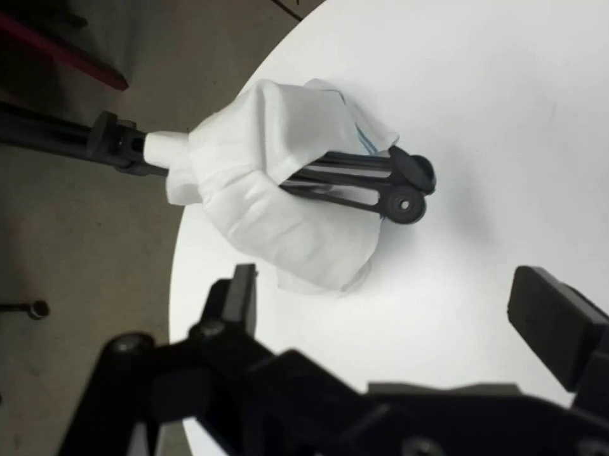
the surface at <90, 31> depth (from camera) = 154.6 centimetres.
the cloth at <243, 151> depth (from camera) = 31.4 centimetres.
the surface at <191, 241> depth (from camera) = 63.3 centimetres.
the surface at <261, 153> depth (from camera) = 31.1 centimetres.
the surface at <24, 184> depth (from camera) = 164.3 centimetres.
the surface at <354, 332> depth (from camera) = 56.7 centimetres.
